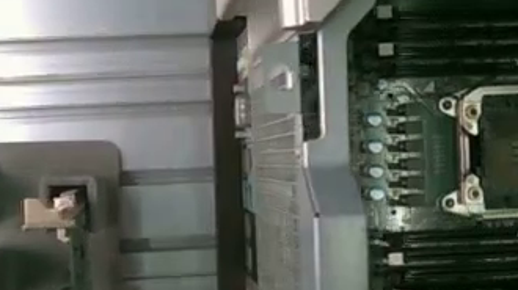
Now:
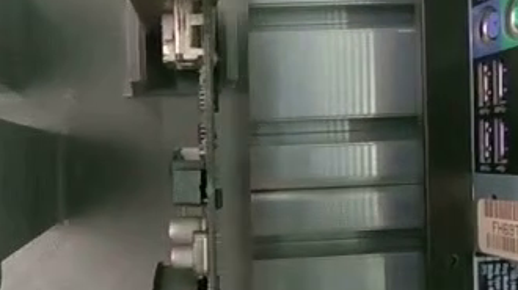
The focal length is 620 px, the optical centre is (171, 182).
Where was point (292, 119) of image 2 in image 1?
[149, 237]
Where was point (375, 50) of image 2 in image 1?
[197, 196]
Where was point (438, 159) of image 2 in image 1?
[225, 264]
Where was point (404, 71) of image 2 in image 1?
[214, 208]
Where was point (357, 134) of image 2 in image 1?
[187, 245]
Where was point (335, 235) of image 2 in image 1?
out of view
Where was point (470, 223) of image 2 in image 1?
out of view
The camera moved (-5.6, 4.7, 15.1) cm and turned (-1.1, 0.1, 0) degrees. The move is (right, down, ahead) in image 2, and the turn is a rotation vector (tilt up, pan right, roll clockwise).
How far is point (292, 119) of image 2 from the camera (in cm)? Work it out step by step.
Match in image 1: (149, 237)
Lens distortion: small
With the camera's turn undone = (149, 237) rotated by (1.1, -0.1, 0) degrees = (148, 225)
Parallax in x = 148 − 292 = -144 px
Pixels from centre = 148 − 171 = -23 px
Depth = (focal length × move right − pixels from centre × move ahead) ÷ parallax = (620 × (-5.6) − (-23) × 15.1) ÷ (-144) = (-3472 − (-347.3)) ÷ (-144) = -3124.7 ÷ (-144) = 21.7 cm
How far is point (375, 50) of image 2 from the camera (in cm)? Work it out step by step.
Match in image 1: (197, 196)
Lens distortion: small
With the camera's turn undone = (197, 196) rotated by (1.1, -0.1, 0) degrees = (196, 184)
Parallax in x = 196 − 375 = -179 px
Pixels from centre = 196 − 171 = 25 px
Depth = (focal length × move right − pixels from centre × move ahead) ÷ parallax = (620 × (-5.6) − 25 × 15.1) ÷ (-179) = (-3472 − 377.5) ÷ (-179) = -3849.5 ÷ (-179) = 21.5 cm
